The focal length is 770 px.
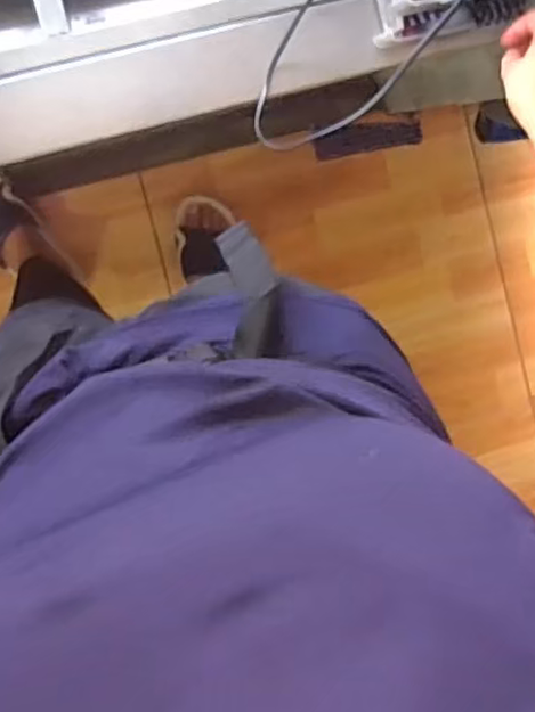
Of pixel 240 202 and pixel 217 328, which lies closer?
pixel 217 328

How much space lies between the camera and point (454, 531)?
9.35 inches

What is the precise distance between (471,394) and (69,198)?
786 mm

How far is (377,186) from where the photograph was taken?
4.382 ft

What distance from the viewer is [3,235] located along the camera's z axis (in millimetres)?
1254

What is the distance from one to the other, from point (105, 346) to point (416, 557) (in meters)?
0.266

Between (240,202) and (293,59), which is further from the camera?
(240,202)

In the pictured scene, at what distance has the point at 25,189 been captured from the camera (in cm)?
124.4

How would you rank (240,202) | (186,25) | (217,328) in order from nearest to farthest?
(217,328)
(186,25)
(240,202)

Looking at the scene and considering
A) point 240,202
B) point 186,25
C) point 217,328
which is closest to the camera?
point 217,328

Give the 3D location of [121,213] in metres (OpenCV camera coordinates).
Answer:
(-0.252, -0.251, 1.309)

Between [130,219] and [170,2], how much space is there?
2.093 feet

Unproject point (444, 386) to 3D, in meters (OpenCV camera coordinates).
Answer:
(0.319, 0.044, 1.416)

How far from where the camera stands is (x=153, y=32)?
68.4 cm

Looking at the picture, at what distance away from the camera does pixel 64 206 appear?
4.191 feet

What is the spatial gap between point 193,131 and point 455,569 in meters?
1.145

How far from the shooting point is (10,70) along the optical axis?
67.8 centimetres

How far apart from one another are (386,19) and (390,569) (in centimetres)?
58.5

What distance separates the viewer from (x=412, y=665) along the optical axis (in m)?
0.210

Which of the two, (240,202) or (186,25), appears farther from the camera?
(240,202)

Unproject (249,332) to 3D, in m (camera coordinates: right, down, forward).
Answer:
(-0.010, -0.017, 0.446)

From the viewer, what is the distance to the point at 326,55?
71.3cm

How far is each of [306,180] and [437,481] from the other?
3.676ft
